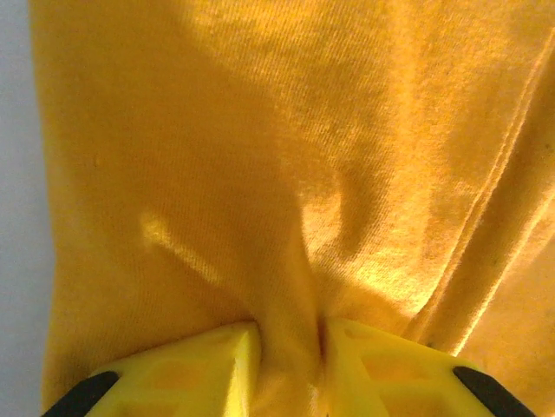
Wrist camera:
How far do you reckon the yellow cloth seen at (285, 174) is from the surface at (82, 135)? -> around 0.039 metres
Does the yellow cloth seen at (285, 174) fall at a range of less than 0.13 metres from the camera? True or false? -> true
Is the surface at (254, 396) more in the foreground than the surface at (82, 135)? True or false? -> false
